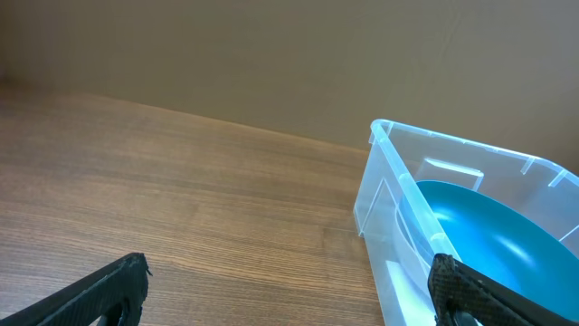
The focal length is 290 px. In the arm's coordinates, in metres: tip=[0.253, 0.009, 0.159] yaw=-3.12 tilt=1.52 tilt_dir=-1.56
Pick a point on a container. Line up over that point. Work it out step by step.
Container: at (417, 154)
Going straight down, the gripper lands: below the image
Offset right in the image ≈ 0.198 m
Offset up in the image ≈ 0.299 m
Image right, in the arm's axes = (cos(yaw), sin(yaw)) = (cos(-3.12), sin(-3.12)) = (-1.000, -0.022)
Image up, in the arm's axes = (-sin(yaw), cos(yaw)) = (0.022, -1.000)
Move = offset right · image right + offset up · image up = 0.198 · (-1.000, -0.022) + 0.299 · (0.022, -1.000) = (-0.191, -0.303) m
Goal = tip + move = (0.253, 0.009) + (-0.191, -0.303) = (0.062, -0.294) m
Length of the move = √((-0.191)² + (-0.303)²) = 0.358 m
Lined up to begin with (within 0.02 m)? 0.358 ≥ 0.02, so no
